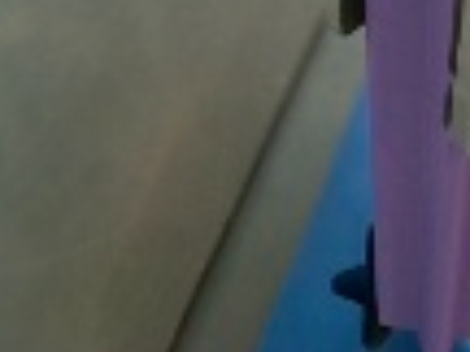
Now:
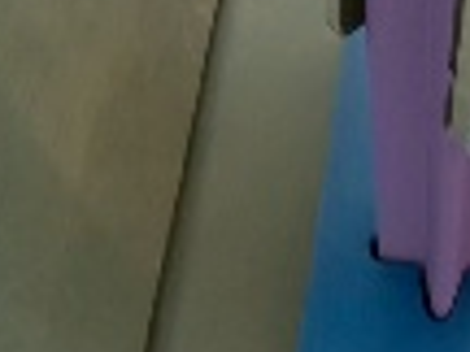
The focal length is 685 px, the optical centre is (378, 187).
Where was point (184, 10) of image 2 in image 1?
[266, 75]
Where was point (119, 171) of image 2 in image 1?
[187, 186]
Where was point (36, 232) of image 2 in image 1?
[115, 211]
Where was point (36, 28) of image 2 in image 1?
[149, 56]
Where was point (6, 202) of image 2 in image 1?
[98, 180]
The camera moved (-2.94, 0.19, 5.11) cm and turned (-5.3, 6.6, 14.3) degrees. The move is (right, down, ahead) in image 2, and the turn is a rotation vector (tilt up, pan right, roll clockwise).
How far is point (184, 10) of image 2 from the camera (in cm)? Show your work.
In image 1: (266, 75)
Lens distortion: small, but non-square pixels can throw off triangulation
Depth by eye: about 30.7 cm
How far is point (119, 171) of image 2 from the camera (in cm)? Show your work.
In image 1: (187, 186)
Lens distortion: small
Without the rotation = (187, 186) rotated by (5.3, -6.6, -14.3) degrees = (97, 181)
Shift in x = 97 - 119 = -22 px
Pixels from centre = 97 - 378 = -281 px
Depth = (focal length * move right - pixels from centre * move ahead) / shift = (685 * (-2.94) - (-281) * 5.11) / (-22) = (-2013.9 - (-1435.91)) / (-22) = -577.99 / (-22) = 26.3 cm
